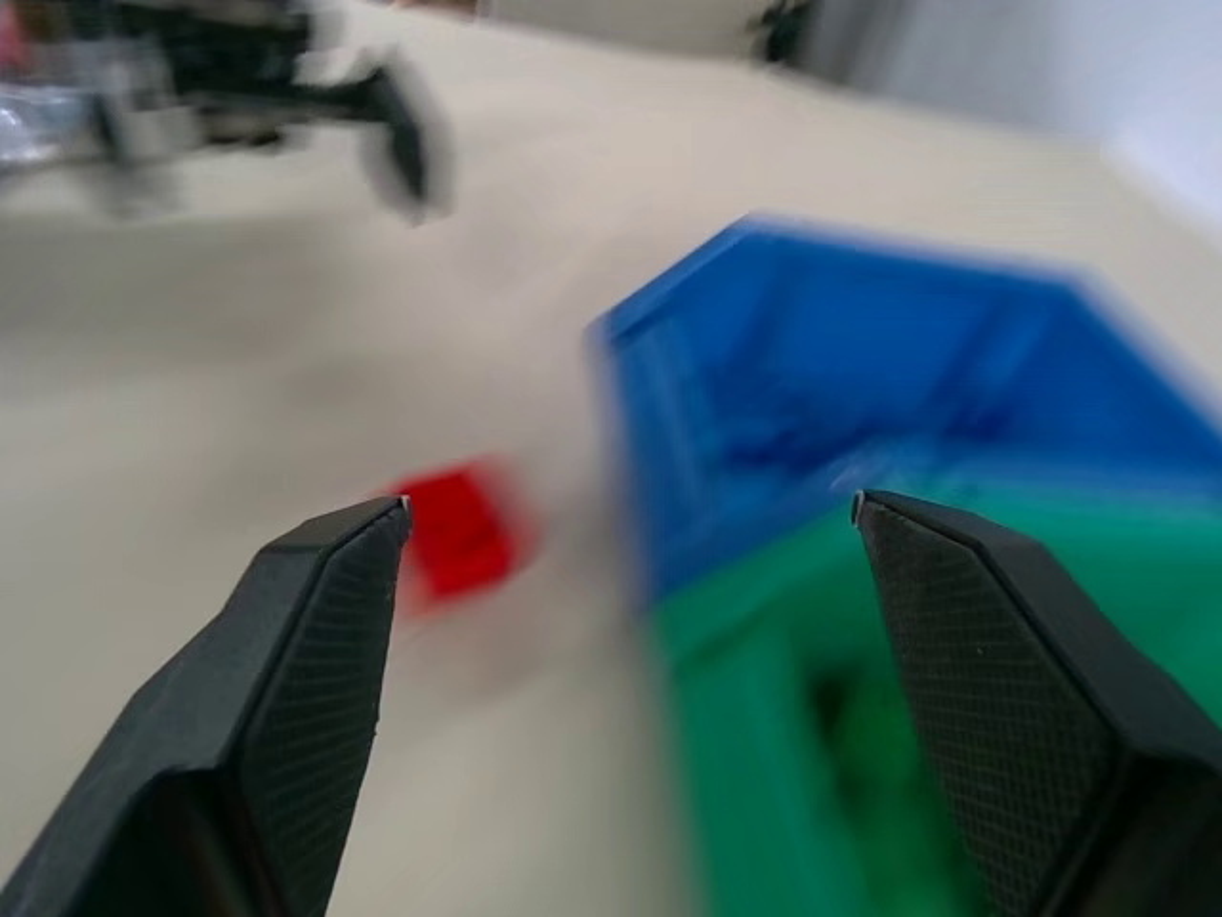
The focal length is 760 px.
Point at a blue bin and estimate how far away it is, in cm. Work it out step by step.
Position in the image: (795, 362)
Endpoints: (624, 423), (1107, 324)
Size in the image = √((1107 - 624)² + (423 - 324)²) = 493 px
True size ≈ 16.9 cm
Depth = focal length · true size / size in the image = 760 · 16.9 / 493 = 26.1 cm
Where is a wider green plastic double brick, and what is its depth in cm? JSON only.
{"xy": [778, 721], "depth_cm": 15.1}
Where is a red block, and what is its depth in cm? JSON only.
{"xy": [468, 543], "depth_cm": 21.1}
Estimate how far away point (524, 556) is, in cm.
23.2
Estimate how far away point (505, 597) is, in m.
0.221
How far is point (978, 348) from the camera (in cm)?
29.1
